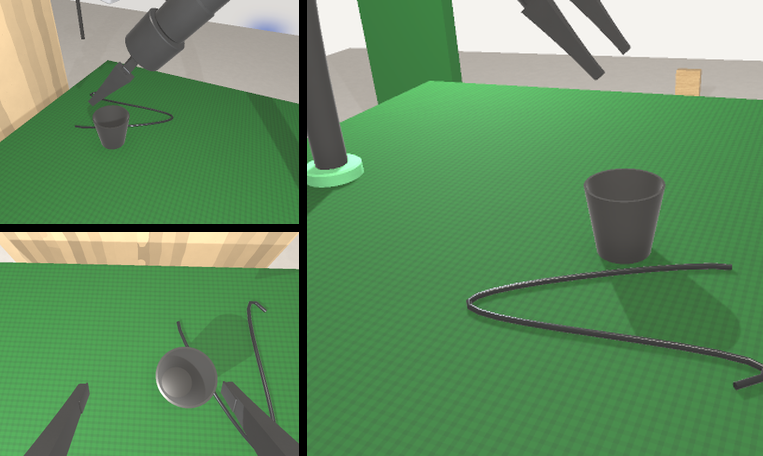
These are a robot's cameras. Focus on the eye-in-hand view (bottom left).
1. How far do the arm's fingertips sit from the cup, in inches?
8.2 in.
